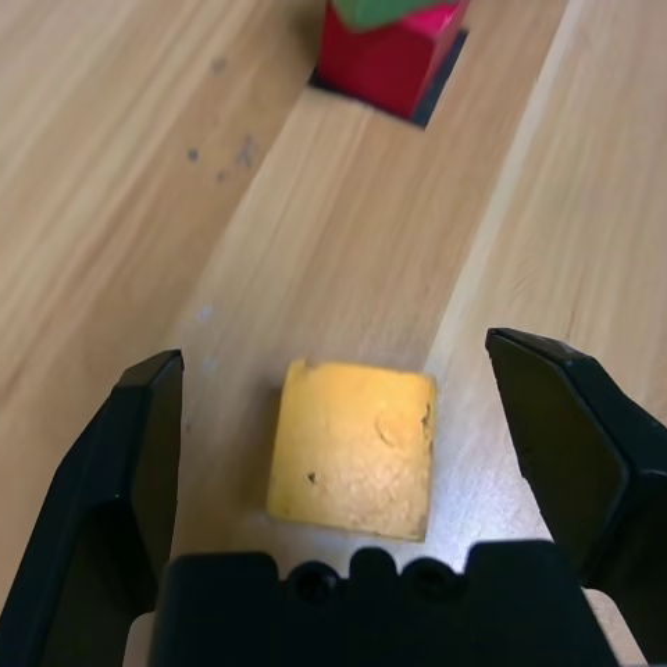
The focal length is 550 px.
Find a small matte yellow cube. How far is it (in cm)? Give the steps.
Location: (353, 446)
Edges: (344, 528), (367, 365)
Size in pixels = sqrt((367 - 344)^2 + (528 - 365)^2) = 165 px
Actual size ≈ 4.2 cm
Distance = focal length * actual size / size in pixels = 550 * 4.2 / 165 = 14.0 cm
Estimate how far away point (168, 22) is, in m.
0.226
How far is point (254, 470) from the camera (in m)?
0.174
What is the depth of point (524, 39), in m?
0.228
